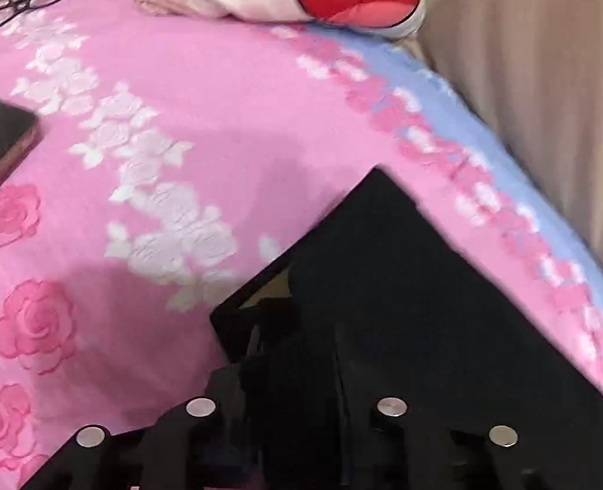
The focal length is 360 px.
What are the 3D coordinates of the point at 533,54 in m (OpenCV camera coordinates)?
(0.259, -0.212, 0.305)

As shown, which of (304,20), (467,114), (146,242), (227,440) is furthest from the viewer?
(467,114)

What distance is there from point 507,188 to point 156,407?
15.23 inches

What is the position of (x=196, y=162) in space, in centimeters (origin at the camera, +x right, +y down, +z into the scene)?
(-5.3, -4.2, 17.7)

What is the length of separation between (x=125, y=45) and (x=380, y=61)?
0.291m

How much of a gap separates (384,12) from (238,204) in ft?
1.070

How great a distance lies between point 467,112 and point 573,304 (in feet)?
0.884

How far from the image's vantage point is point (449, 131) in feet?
1.171

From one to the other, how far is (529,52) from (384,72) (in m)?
0.176

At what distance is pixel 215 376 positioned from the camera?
9.0 centimetres

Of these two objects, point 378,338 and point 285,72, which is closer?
point 378,338

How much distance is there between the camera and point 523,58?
1.040 ft

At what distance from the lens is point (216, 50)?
25.4 cm

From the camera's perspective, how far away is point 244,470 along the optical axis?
6.5 cm

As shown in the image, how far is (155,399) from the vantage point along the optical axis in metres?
0.108

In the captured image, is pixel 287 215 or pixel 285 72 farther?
pixel 285 72

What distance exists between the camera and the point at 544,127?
0.344 m

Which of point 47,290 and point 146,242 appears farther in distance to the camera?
point 146,242

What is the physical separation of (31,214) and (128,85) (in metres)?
0.108

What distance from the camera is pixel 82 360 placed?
10.3cm

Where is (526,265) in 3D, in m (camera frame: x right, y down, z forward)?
(0.199, 0.018, 0.279)

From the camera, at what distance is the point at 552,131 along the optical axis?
0.339m

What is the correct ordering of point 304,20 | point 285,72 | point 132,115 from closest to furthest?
point 132,115 → point 285,72 → point 304,20
